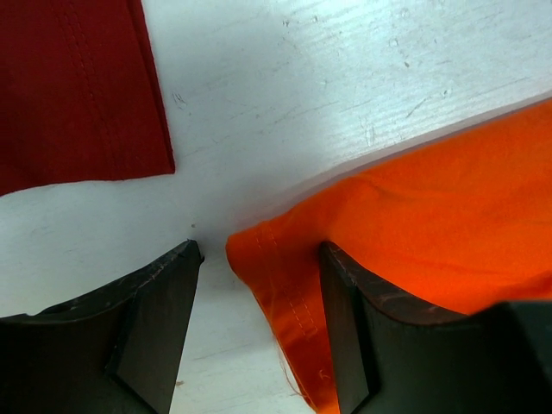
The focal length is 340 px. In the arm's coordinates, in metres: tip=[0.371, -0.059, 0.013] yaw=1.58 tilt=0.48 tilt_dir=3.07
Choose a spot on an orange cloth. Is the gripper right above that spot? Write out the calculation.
Orange cloth: pixel (449, 220)
Going straight down, the gripper lands at: (257, 248)
Offset right in the image ≈ 0.082 m
Offset up in the image ≈ 0.013 m
Image right, in the arm's axes = (cos(yaw), sin(yaw)) = (cos(1.58), sin(1.58)) = (-0.009, 1.000)
Image up, in the arm's axes = (-sin(yaw), cos(yaw)) = (-1.000, -0.009)
Move = offset right × image right + offset up × image up = 0.082 × (-0.009, 1.000) + 0.013 × (-1.000, -0.009) = (-0.014, 0.082) m
New position = tip + move = (0.371, -0.059) + (-0.014, 0.082) = (0.357, 0.023) m
Length of the move = √((-0.014)² + 0.082²) = 0.083 m
Lined up (within 0.02 m)? 0.083 ≥ 0.02, so no
